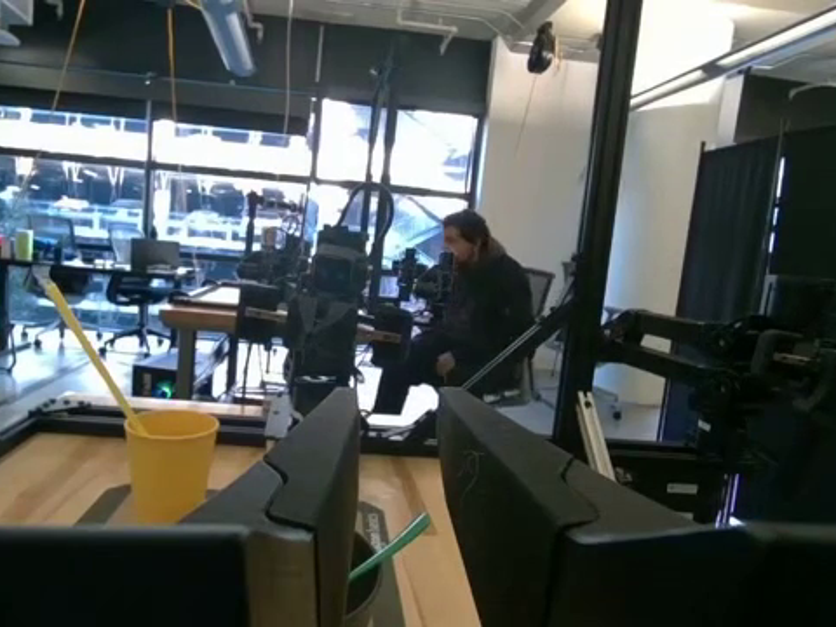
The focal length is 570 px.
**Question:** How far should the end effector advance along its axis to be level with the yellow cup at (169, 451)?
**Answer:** Approximately 31.3 centimeters.

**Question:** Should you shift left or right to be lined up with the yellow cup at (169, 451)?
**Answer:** Left.

